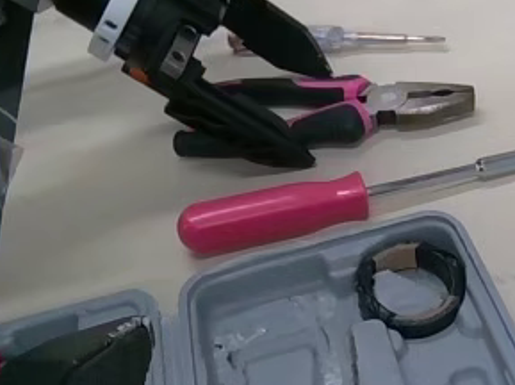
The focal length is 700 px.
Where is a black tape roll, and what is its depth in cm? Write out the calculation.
Pixel: (412, 253)
Endpoints: (360, 263), (458, 310)
Size in pixels = √((458 - 360)² + (310 - 263)²) = 109 px
True size ≈ 4.5 cm
Depth = focal length × true size / size in pixels = 700 × 4.5 / 109 = 28.9 cm
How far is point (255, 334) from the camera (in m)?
0.289
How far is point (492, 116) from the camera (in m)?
0.382
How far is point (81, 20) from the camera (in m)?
0.324
